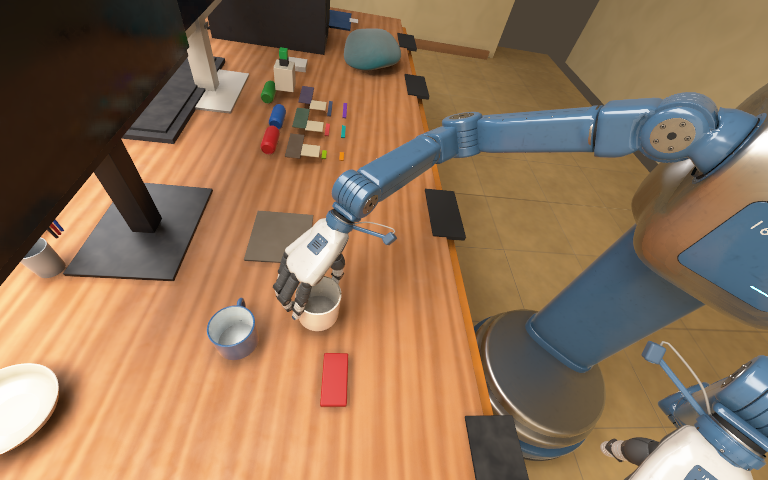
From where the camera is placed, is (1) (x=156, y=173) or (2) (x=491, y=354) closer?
(1) (x=156, y=173)

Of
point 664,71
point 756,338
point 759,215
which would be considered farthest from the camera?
point 664,71

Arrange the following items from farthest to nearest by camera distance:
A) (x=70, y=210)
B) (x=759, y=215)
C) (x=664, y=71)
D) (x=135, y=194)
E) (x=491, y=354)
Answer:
(x=664, y=71), (x=491, y=354), (x=70, y=210), (x=135, y=194), (x=759, y=215)

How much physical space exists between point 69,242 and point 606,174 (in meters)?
3.595

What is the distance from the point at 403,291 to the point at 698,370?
6.439 feet

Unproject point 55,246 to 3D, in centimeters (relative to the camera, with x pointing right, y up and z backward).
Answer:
(-89.1, -1.8, -89.1)

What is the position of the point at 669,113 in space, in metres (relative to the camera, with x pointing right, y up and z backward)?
(0.539, 0.239, -0.620)

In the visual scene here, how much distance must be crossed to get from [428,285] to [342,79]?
1310 millimetres

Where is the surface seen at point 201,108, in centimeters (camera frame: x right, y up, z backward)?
(-76.8, 55.3, -138.2)

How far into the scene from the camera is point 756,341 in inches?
79.23

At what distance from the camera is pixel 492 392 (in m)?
1.311

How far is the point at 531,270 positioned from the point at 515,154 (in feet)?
4.286

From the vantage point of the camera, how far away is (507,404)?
4.111 feet

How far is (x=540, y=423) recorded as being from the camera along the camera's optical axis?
3.988 feet

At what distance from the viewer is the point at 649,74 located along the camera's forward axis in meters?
3.413

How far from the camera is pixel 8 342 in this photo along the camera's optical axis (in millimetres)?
728

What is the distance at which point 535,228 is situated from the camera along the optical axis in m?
2.351

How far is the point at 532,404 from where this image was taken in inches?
49.38

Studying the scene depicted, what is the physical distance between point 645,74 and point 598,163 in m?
1.327

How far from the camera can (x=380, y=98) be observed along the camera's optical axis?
5.580 feet

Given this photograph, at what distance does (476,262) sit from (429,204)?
3.170 ft

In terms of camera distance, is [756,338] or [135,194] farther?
[756,338]

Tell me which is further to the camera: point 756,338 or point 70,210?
point 756,338
